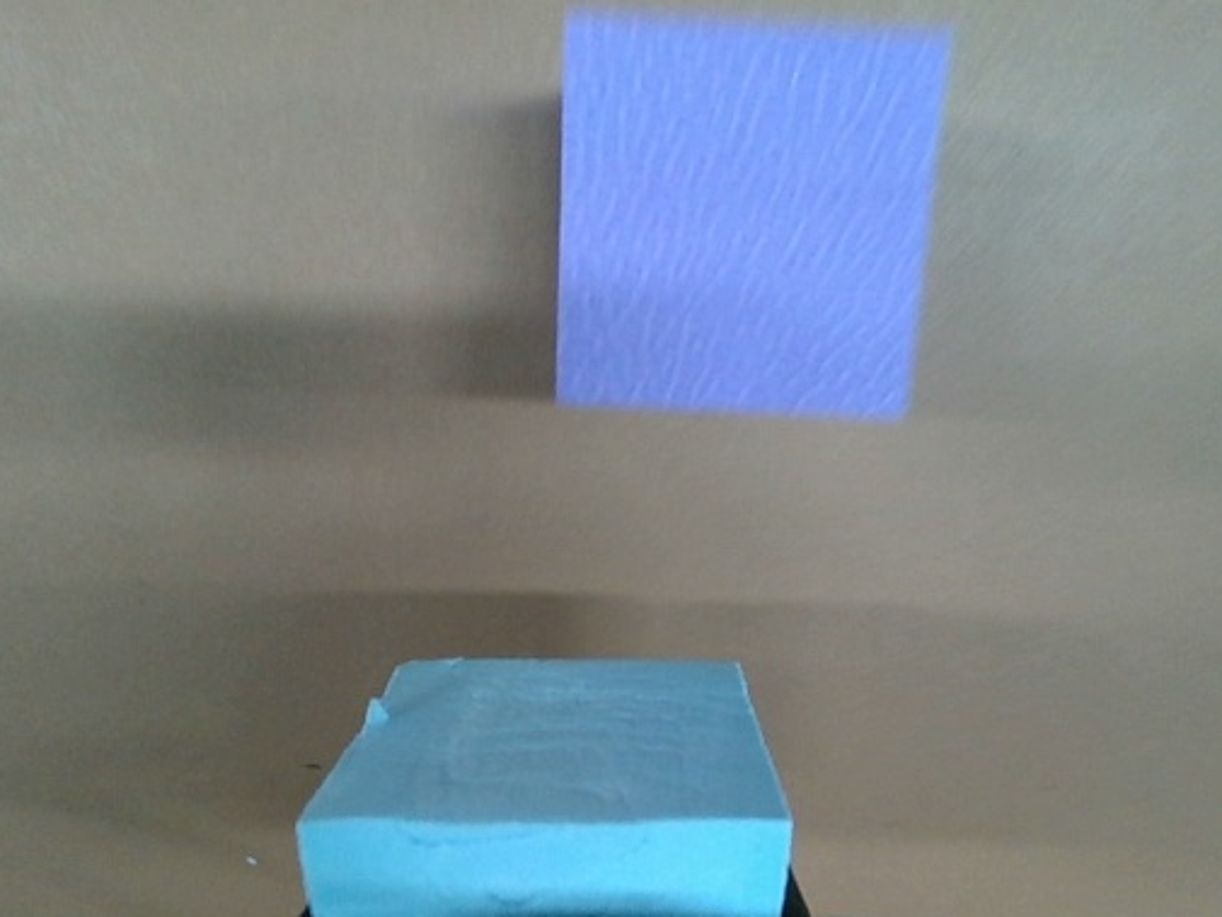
[INFO] the purple block width across (m): 0.055
[INFO] camera proximity the purple block vs the light-blue cube: light-blue cube
